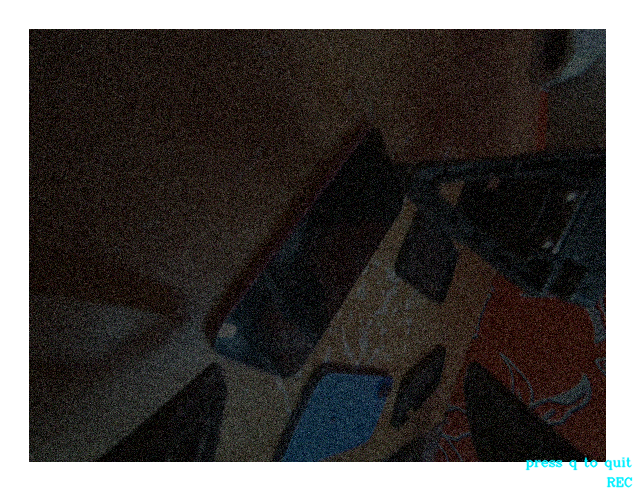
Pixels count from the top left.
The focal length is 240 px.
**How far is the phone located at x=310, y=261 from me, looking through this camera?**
Its depth is about 0.143 metres.

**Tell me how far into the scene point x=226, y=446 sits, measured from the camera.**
Point x=226, y=446 sits about 0.148 metres away.

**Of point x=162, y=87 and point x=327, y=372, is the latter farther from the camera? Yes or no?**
yes

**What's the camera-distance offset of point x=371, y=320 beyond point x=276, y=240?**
Looks like 0.096 metres.

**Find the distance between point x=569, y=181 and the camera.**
Depth: 0.096 metres.

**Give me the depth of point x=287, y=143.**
Estimated at 0.120 metres.

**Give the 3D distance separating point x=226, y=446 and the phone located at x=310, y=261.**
approx 0.110 metres

